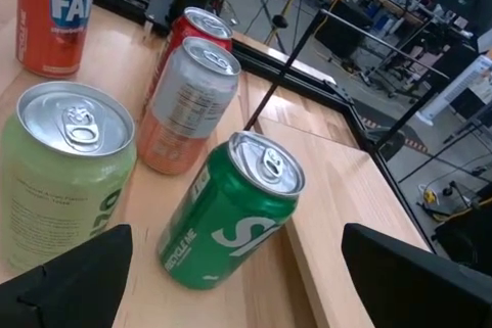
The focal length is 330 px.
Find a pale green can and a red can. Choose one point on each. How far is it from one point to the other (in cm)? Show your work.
Pale green can: pixel (68, 146), depth: about 15.1 cm
Red can: pixel (52, 12), depth: about 30.9 cm
Difference across the image: about 16.5 cm
Depth difference = 30.9 - 15.1 = 15.8 cm
Distance = sqrt(difference across the image^2 + depth difference^2) = sqrt(16.5^2 + 15.8^2) = 22.8 cm
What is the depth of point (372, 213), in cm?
37.5
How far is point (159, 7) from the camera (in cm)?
55.6
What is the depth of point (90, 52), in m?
0.430
